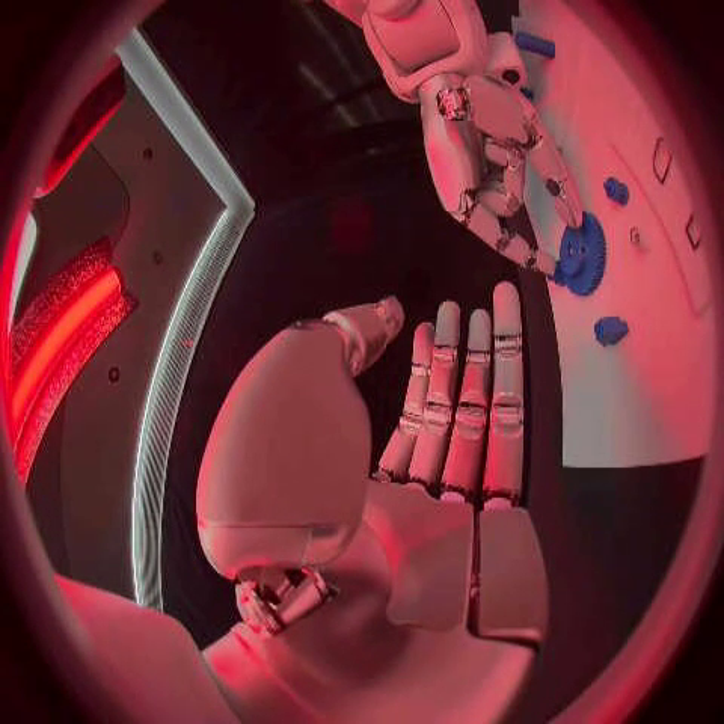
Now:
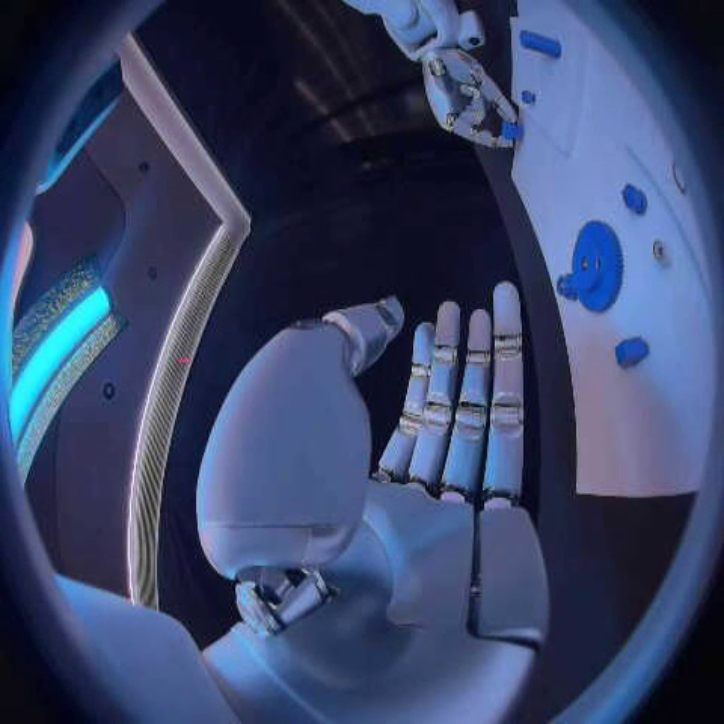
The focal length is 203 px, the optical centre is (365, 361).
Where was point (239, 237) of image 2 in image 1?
[243, 221]
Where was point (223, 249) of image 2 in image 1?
[227, 233]
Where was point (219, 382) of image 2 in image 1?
[223, 365]
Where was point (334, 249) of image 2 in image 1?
[338, 235]
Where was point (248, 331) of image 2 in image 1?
[252, 314]
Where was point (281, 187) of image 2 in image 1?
[285, 172]
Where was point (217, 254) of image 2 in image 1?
[221, 238]
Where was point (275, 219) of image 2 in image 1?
[279, 204]
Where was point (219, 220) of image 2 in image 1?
[223, 204]
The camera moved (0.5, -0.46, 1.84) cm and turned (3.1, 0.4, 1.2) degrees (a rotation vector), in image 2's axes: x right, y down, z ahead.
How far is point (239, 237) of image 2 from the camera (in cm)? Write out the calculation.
In image 1: (243, 221)
Lens distortion: too large to triangulate
Depth ≈ 128.3 cm
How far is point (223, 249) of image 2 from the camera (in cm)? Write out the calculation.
In image 1: (227, 233)
Lens distortion: too large to triangulate
Depth ≈ 118.3 cm
